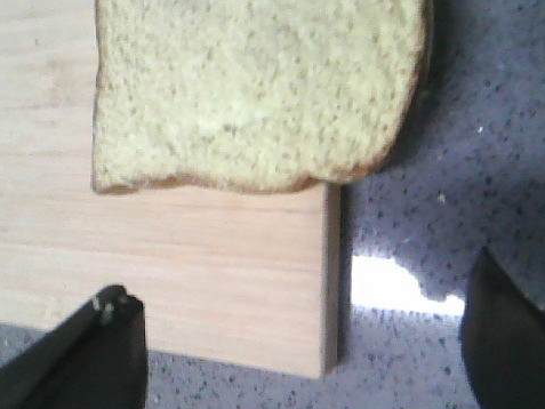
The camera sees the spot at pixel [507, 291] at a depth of 10 cm.
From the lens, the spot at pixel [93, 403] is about 9 cm away.
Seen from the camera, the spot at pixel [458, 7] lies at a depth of 21 cm.
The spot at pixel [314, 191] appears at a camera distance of 22 cm.
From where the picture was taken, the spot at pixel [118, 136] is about 24 cm away.
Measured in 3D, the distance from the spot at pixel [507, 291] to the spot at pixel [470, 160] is 12 cm.
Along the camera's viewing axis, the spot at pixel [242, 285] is 24 cm out.
